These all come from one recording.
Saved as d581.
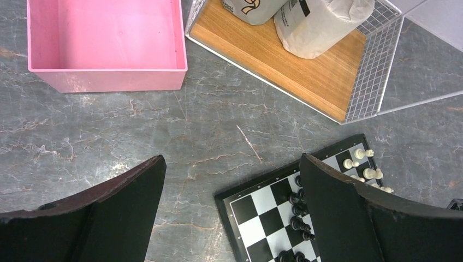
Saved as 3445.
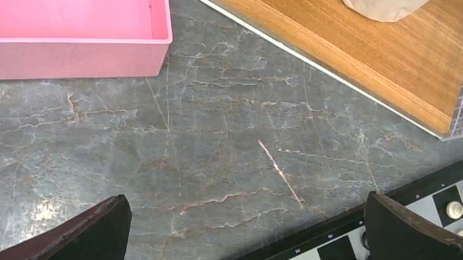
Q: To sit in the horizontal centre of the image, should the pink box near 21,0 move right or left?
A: right
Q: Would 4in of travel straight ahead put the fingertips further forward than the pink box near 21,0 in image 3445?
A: no
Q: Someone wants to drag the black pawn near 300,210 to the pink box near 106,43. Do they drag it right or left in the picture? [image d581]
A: left
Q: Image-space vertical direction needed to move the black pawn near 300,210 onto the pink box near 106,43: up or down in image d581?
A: up
